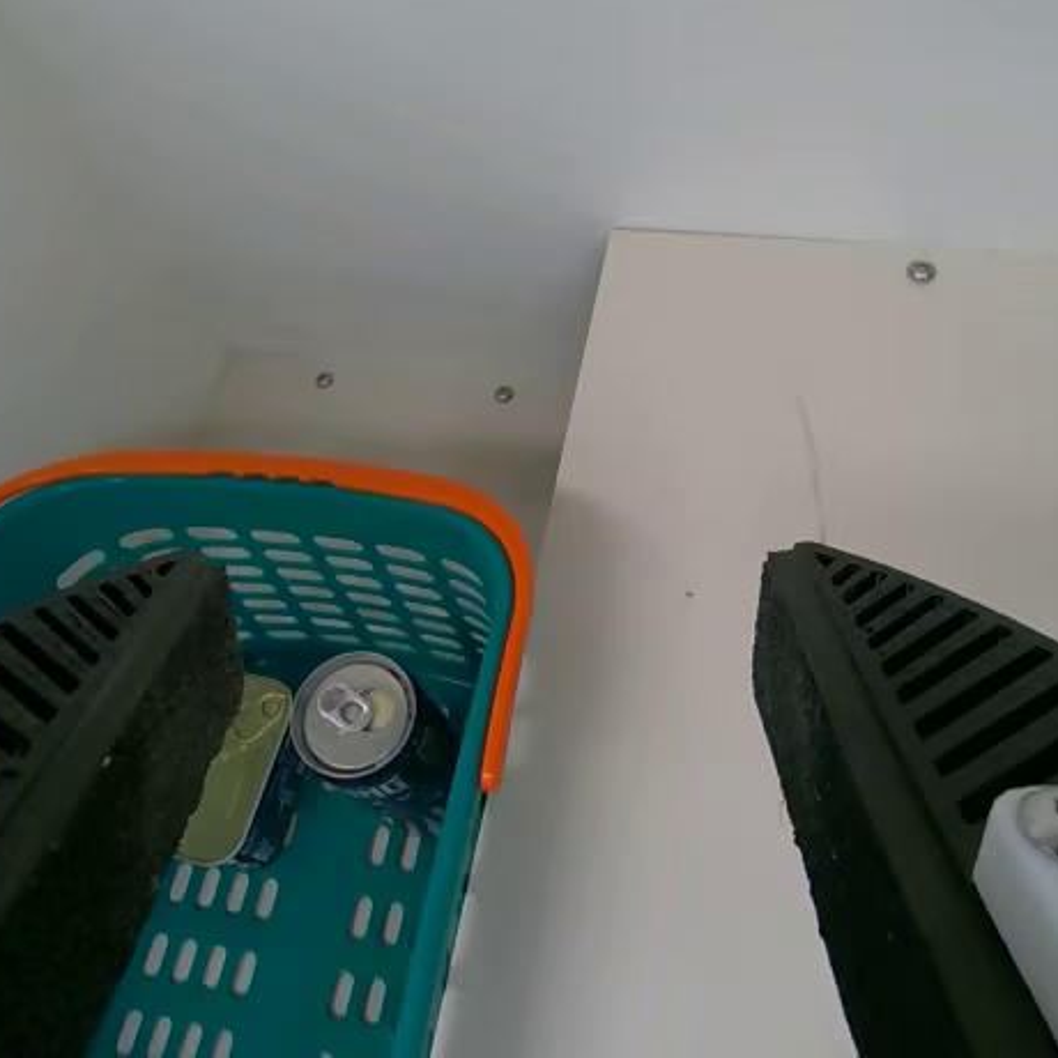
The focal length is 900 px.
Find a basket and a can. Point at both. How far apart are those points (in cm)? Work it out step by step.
Basket: at (313, 955), depth ≈ 47.7 cm
Can: at (369, 734), depth ≈ 37.5 cm
Gap in the image plane ≈ 15.5 cm
Depth gap = 47.7 − 37.5 = 10.2 cm
Total distance = √(gap in the image plane² + depth gap²) = √(15.5² + 10.2²) = 18.6 cm
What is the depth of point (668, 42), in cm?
40.4
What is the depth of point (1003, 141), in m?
0.42
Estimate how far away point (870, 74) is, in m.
0.40
